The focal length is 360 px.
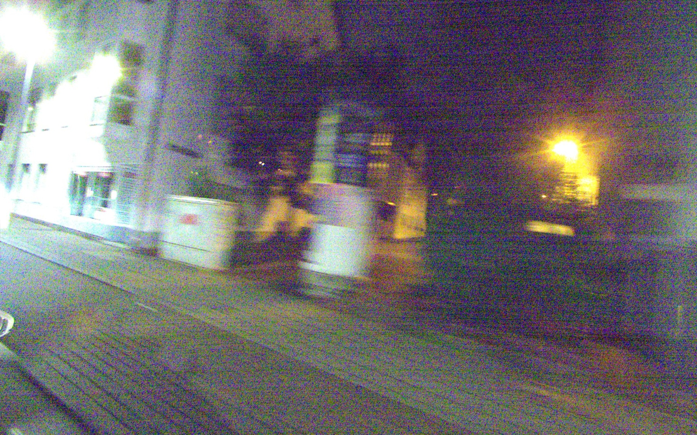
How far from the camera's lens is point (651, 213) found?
5.81 meters

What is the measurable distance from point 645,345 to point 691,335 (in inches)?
58.4

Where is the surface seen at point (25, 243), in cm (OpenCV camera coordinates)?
(-827, 41, 912)

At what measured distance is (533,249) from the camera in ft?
15.8

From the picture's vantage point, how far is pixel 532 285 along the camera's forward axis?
189 inches

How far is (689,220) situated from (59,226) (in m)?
16.8

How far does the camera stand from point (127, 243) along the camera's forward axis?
11.2 meters

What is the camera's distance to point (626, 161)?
772cm

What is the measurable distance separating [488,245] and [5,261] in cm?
900

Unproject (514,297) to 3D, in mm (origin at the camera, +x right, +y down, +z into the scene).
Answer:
(2224, 919, 4859)

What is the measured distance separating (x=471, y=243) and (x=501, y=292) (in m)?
1.26

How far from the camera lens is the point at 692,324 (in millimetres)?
3758

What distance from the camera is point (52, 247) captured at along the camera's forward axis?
9.00 metres

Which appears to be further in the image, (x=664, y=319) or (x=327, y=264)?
(x=327, y=264)

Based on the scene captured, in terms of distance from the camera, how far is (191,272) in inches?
318

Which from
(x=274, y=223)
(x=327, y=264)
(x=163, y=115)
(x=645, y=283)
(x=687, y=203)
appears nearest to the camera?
(x=687, y=203)

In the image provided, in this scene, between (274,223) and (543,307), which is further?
(274,223)

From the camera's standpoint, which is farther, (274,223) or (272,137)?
(274,223)

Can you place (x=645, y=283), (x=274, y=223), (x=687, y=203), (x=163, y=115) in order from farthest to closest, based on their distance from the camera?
(x=274, y=223) → (x=163, y=115) → (x=645, y=283) → (x=687, y=203)

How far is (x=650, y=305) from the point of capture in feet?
16.2

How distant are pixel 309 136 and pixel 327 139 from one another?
1.22 m

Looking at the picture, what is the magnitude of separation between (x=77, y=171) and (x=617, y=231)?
53.1 feet

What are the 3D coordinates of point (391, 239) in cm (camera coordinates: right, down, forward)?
(307, 85, 2651)
